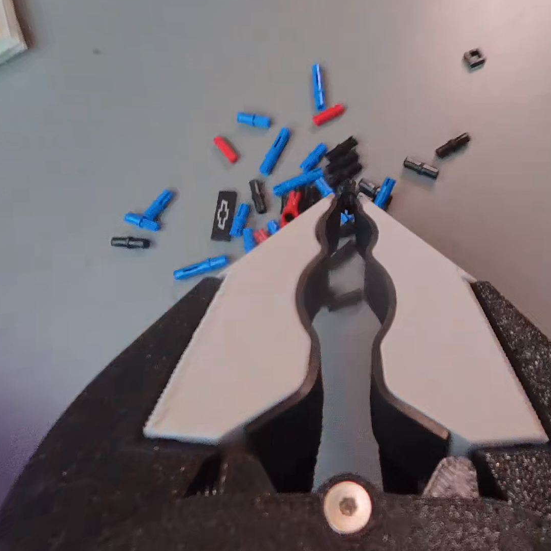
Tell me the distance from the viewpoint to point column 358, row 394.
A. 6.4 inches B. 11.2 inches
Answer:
A.
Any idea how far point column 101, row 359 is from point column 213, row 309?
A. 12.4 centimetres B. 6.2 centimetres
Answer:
A.
